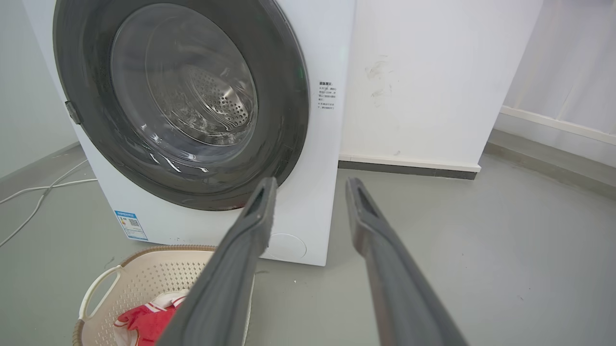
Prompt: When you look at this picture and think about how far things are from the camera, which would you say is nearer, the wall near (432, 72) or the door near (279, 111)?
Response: The closer one is the door.

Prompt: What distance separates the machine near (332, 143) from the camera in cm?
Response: Its depth is about 46.2 cm.

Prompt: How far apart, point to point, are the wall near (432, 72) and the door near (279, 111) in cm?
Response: Close to 77.5 cm.

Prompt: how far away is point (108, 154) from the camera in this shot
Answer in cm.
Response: 51.7 cm.

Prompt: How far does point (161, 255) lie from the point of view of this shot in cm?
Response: Roughly 56.0 cm from the viewpoint.

